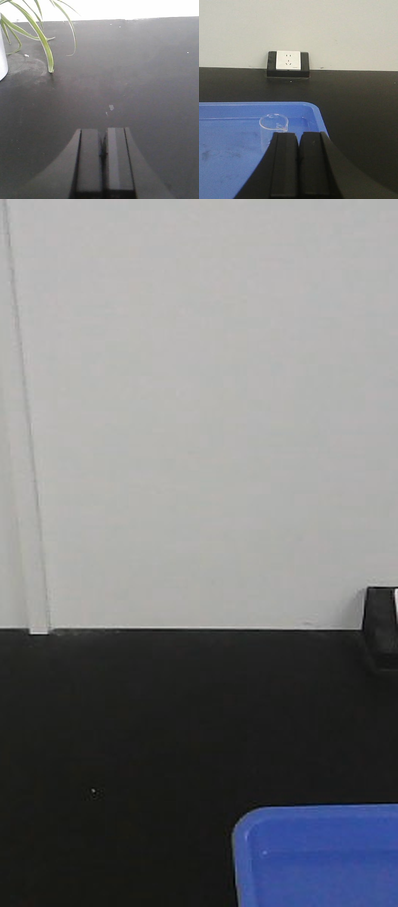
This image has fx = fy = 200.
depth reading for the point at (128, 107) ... 0.341 m
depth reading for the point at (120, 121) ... 0.316 m
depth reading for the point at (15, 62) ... 0.485 m
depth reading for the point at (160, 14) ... 0.715 m
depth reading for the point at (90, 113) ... 0.333 m
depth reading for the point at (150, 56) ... 0.485 m
